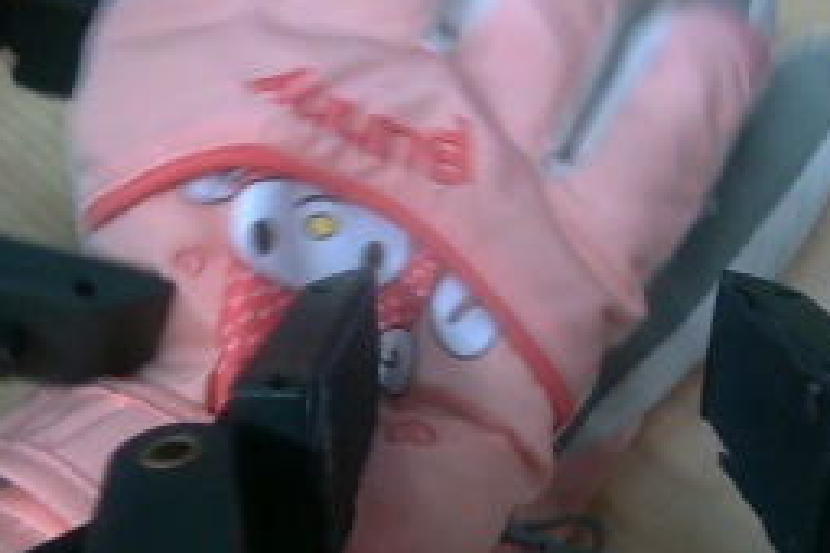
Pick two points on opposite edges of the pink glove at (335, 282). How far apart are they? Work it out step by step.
True size ≈ 8.7 cm
Opposite edges: (76, 151), (578, 405)
Size in pixels = sqrt((578 - 76)^2 + (405 - 151)^2) = 563 px
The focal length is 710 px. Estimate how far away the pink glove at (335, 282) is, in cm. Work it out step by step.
Distance from the camera = focal length * true size / size in pixels = 710 * 8.7 / 563 = 11.0 cm
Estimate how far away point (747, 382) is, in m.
0.087
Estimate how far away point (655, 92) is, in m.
0.109
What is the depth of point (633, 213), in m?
0.112
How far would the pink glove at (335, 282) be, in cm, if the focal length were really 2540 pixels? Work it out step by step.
Distance from the camera = focal length * true size / size in pixels = 2540 * 8.7 / 563 = 39.3 cm
